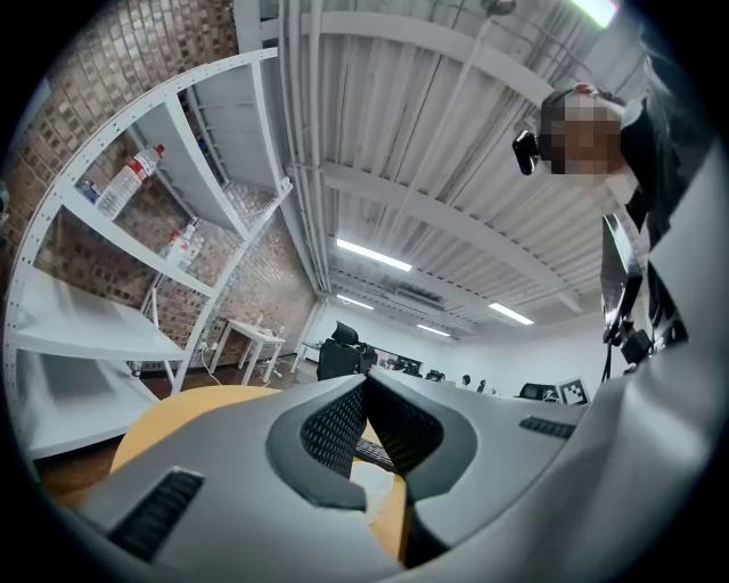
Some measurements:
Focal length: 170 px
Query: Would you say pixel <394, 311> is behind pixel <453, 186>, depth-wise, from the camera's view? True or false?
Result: true
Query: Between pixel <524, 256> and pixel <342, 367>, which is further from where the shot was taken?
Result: pixel <524, 256>
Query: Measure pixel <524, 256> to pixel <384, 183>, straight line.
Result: 204cm
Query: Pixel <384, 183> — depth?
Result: 172cm
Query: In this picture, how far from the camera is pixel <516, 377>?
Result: 291cm
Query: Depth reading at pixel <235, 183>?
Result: 113cm
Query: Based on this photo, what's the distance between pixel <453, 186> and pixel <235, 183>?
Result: 213cm
